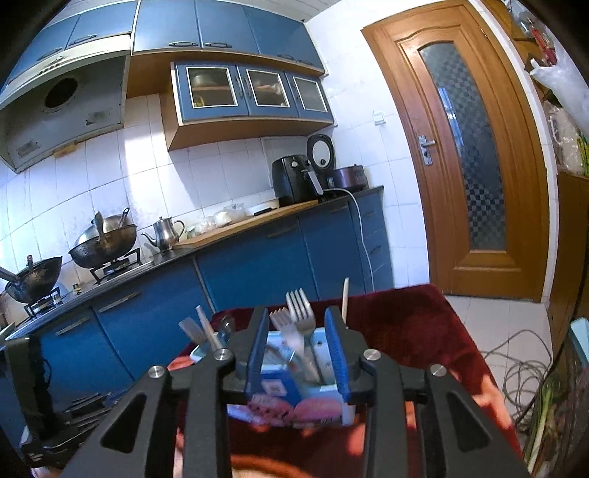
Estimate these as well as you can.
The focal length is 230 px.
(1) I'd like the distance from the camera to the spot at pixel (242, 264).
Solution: 78.7 centimetres
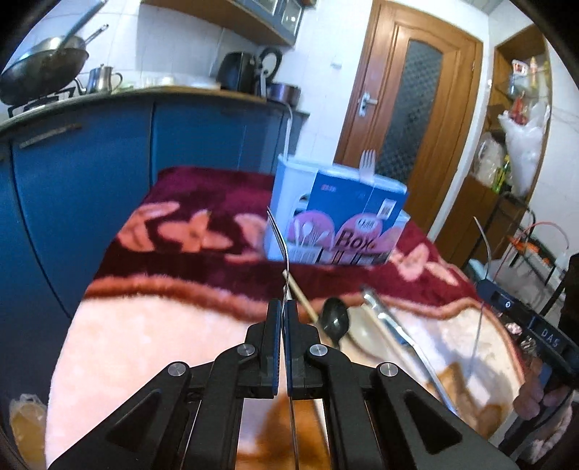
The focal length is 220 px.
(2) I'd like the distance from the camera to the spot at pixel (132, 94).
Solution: 32.1 centimetres
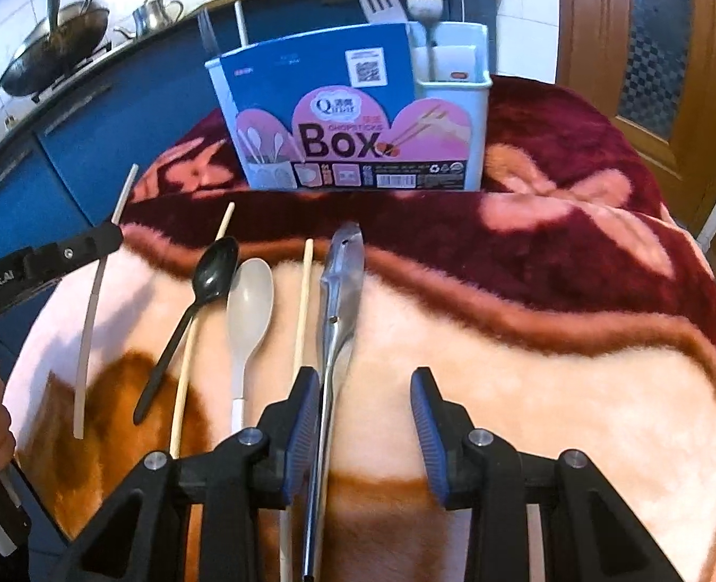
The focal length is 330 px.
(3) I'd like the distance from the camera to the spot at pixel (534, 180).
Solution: 22.9 centimetres
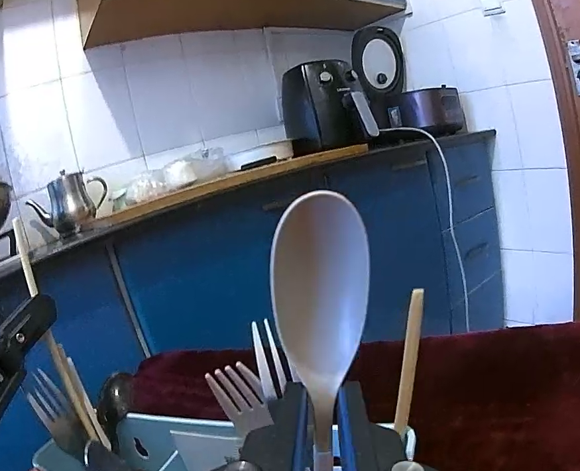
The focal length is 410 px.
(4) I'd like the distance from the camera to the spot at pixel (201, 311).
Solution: 70.3 centimetres
